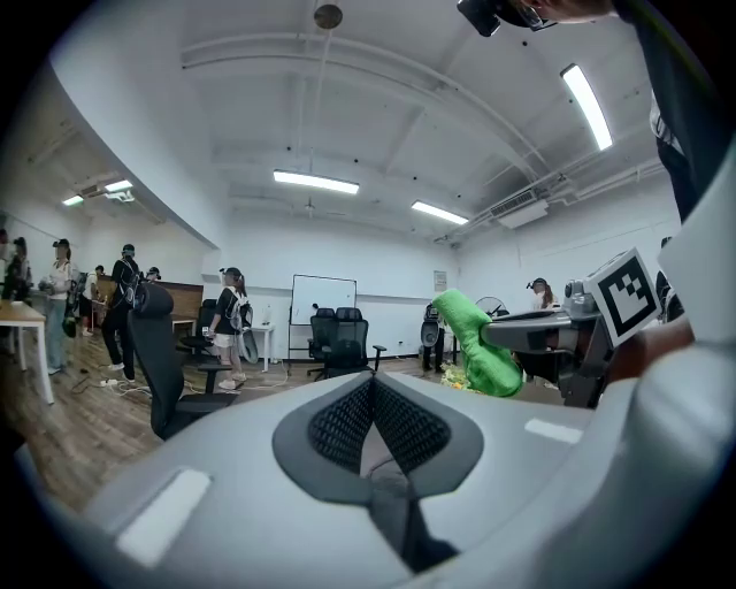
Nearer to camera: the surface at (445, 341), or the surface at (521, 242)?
the surface at (521, 242)
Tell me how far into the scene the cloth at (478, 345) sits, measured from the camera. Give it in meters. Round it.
0.2 m
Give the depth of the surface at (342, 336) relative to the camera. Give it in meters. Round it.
2.0 m
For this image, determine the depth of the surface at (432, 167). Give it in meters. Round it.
2.4 m
